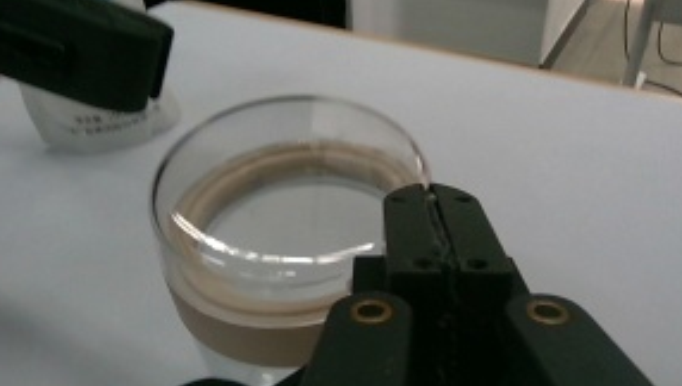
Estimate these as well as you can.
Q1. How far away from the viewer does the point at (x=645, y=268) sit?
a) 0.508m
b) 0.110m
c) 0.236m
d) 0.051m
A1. c

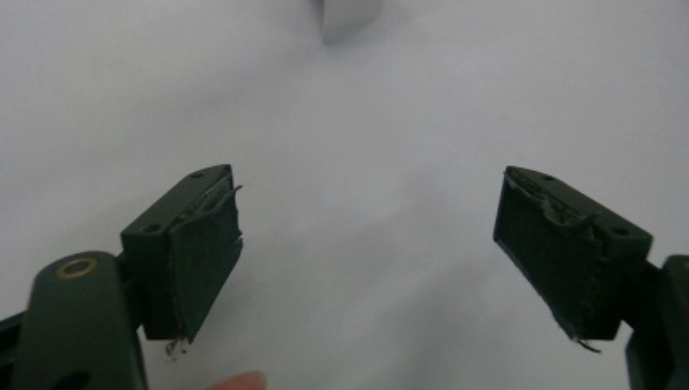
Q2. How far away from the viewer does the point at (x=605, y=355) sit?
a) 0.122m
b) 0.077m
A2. a

